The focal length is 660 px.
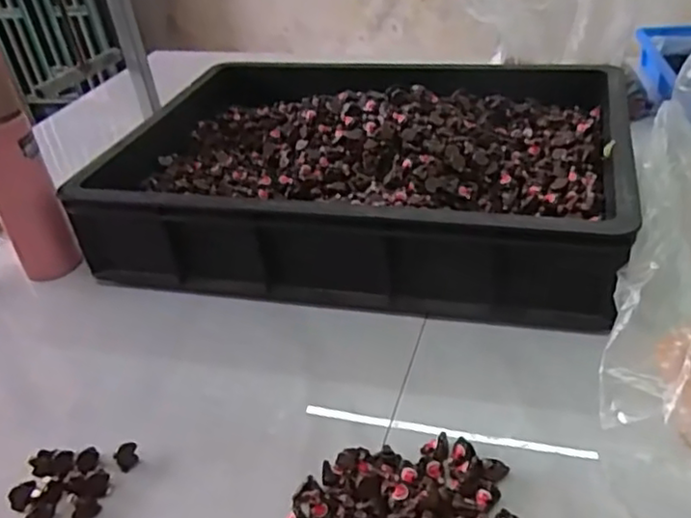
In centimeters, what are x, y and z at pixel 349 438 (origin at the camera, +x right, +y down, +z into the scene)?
(0.5, 15.0, 55.7)

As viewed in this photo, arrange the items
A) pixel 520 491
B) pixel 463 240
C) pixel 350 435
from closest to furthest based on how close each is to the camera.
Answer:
1. pixel 520 491
2. pixel 350 435
3. pixel 463 240

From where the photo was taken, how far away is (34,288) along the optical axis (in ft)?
2.610

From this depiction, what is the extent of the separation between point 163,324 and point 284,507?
274 mm

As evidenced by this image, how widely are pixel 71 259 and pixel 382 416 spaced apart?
44.2 cm

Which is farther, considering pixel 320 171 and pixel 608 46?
pixel 608 46

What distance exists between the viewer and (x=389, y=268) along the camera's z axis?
0.652 meters

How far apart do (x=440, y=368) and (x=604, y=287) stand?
167 millimetres

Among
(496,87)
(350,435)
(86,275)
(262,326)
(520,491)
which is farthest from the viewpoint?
(496,87)

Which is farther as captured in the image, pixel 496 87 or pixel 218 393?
pixel 496 87

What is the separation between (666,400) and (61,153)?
107.3 cm

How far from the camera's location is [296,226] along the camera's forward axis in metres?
0.661

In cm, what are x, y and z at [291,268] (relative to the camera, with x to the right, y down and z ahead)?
(-5.4, 1.0, 68.9)

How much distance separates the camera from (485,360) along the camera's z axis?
607 mm

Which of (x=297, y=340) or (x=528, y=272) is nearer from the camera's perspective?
(x=528, y=272)

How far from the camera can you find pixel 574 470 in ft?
1.644

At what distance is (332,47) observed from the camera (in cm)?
241.7

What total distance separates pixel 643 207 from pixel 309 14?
6.656 ft

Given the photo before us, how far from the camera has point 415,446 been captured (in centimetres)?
53.7

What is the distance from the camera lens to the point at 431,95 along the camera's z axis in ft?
2.825

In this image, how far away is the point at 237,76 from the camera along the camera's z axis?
97.4cm

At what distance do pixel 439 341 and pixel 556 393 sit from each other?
4.96 inches

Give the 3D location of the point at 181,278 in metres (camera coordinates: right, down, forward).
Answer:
(-0.178, 0.021, 0.739)
